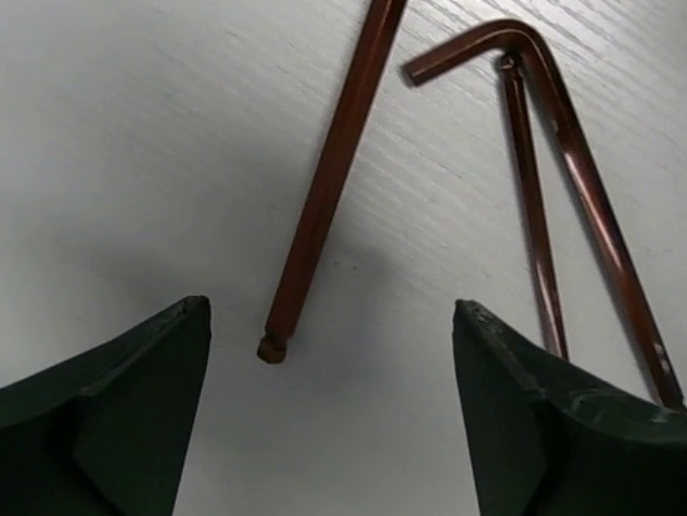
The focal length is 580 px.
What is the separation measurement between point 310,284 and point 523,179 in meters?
0.078

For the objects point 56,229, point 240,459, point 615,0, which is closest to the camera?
point 615,0

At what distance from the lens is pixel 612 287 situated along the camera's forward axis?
0.198m

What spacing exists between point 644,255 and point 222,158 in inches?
5.66

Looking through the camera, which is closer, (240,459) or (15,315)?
(15,315)

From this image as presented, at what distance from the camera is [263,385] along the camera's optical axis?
21.2 cm

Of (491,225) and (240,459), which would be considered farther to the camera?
(240,459)

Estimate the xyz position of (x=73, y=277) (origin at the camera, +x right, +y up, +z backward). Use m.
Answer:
(-0.092, -0.007, -0.198)

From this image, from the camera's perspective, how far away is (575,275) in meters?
0.196

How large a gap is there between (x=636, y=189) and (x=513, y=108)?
0.051 m

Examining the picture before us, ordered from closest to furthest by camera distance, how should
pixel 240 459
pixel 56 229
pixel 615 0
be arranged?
1. pixel 615 0
2. pixel 56 229
3. pixel 240 459

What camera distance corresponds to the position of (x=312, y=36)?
171mm

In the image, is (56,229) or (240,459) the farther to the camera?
(240,459)

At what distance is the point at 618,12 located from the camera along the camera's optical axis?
0.550 feet

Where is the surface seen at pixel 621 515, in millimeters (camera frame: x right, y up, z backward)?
(28, -26, -59)

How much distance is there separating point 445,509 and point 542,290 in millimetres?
99

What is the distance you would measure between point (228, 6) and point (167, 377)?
11.0 centimetres

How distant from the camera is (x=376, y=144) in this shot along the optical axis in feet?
0.596

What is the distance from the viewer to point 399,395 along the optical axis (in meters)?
0.213

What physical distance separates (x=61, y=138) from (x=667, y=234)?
0.655 feet

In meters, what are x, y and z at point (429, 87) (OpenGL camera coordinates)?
(0.026, 0.052, -0.176)

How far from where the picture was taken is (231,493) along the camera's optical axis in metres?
0.228

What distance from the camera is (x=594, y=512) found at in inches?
2.50
